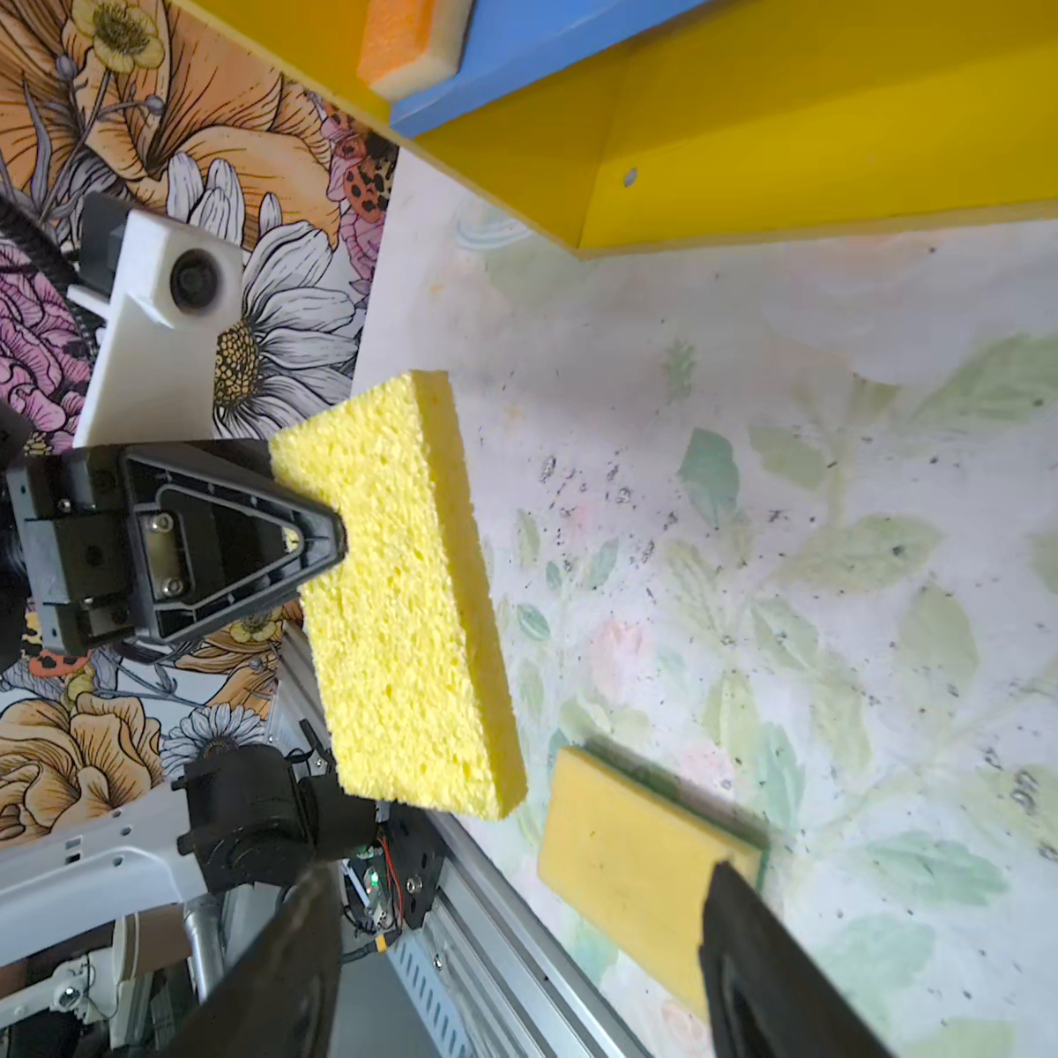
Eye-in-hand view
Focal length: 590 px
The span of the pale yellow sponge @ (404, 637) along its longest direction is 119 millimetres.
Of the pair the orange sponge @ (415, 31) and the pale yellow sponge @ (404, 637), the one farther out is the orange sponge.
